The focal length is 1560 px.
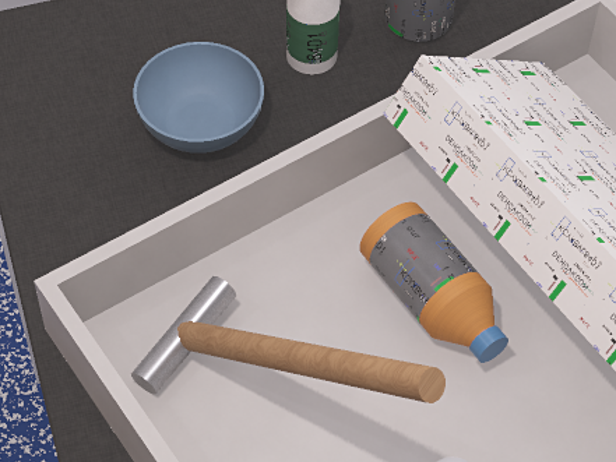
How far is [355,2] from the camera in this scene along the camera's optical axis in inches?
61.10

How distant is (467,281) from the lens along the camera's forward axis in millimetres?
1281

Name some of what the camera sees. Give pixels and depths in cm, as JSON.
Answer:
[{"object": "hammer", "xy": [277, 353], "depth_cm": 117.6}, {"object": "bottle", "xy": [312, 18], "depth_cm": 143.3}, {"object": "box", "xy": [580, 212], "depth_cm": 122.0}]

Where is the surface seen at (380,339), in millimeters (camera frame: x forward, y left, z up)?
(1321, -61, -92)

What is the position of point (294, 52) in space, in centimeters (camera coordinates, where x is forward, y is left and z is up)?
(148.1, 1.3, 17.0)

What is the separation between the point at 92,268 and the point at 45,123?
234 millimetres

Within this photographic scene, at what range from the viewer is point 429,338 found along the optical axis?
132.3 cm

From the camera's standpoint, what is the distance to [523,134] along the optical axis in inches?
50.47

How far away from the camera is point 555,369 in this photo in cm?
130.8

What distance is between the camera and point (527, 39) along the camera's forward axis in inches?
56.11

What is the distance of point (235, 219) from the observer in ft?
4.435

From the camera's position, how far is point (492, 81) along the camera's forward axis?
133.7 cm
